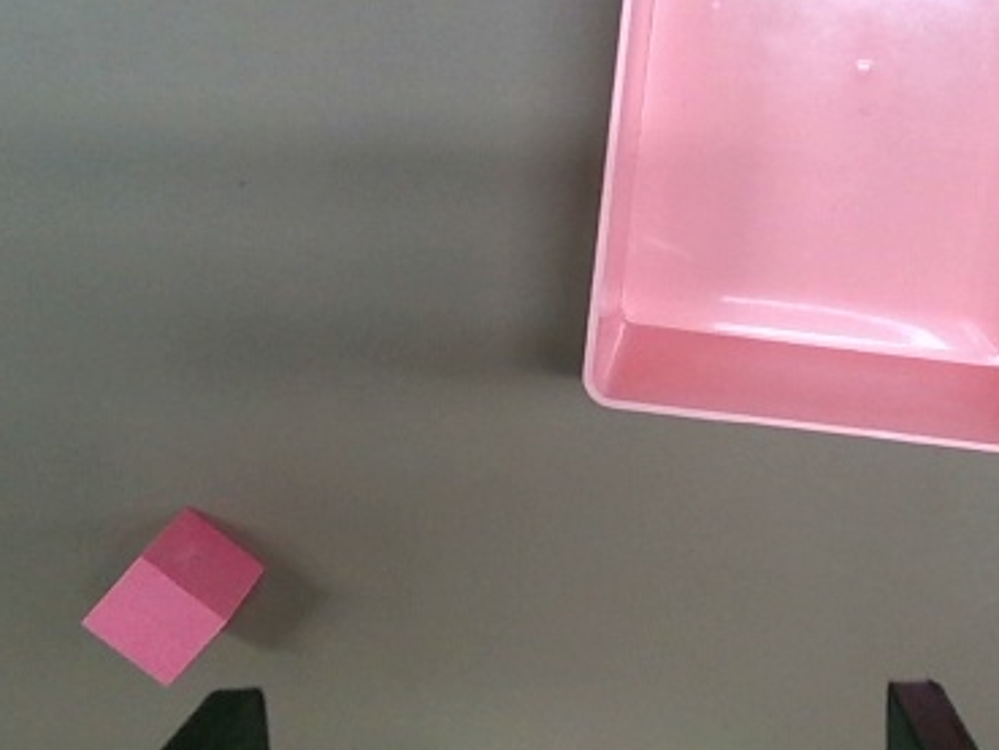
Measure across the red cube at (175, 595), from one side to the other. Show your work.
True span ≈ 6.0 cm
Opposite edges: (136, 561), (217, 632)
Span in the image = √((217 - 136)² + (632 - 561)²) = 108 px
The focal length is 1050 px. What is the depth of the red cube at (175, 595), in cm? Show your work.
Depth = focal length × true span / span in the image = 1050 × 6.0 / 108 = 58.3 cm
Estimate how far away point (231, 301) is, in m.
0.582
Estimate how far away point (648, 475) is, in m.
0.604
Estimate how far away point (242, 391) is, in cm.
59.8
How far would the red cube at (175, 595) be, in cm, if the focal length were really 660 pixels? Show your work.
Depth = focal length × true span / span in the image = 660 × 6.0 / 108 = 36.7 cm
